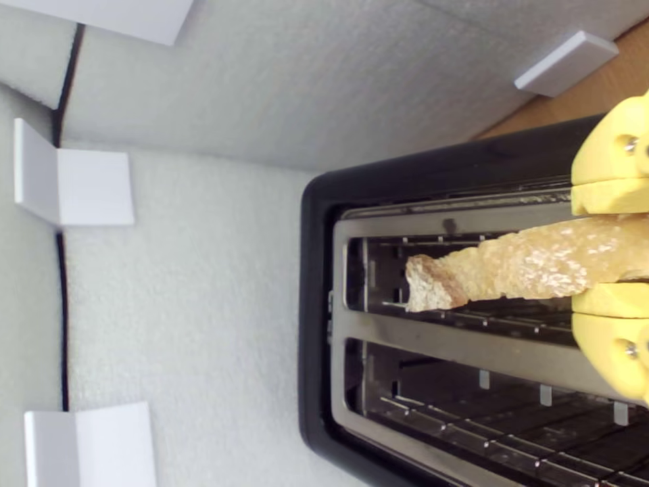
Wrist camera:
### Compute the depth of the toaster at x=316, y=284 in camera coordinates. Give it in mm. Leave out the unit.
408

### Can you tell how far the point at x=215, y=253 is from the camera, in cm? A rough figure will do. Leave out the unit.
50

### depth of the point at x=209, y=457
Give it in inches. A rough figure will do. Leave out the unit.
17

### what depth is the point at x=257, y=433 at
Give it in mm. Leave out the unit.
450

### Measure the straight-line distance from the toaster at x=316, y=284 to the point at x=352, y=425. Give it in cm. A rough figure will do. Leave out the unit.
11

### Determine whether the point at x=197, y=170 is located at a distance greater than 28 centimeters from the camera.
Yep.

